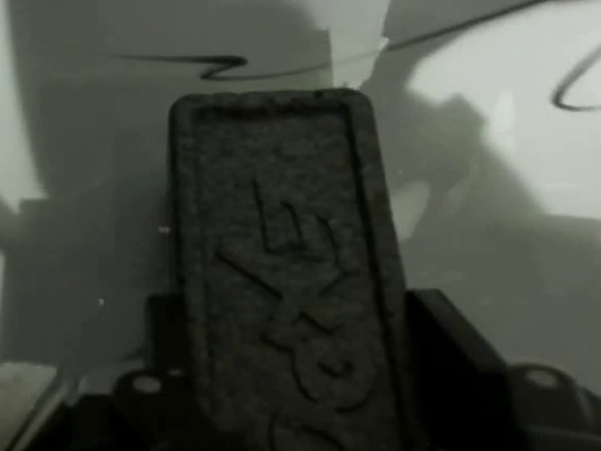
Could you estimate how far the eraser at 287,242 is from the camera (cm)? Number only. 16.1
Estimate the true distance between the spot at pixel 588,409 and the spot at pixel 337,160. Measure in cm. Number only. 7.2
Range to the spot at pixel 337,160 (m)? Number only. 0.171
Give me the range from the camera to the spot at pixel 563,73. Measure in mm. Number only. 221
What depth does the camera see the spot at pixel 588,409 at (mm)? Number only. 125
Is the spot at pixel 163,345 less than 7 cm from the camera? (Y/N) N.
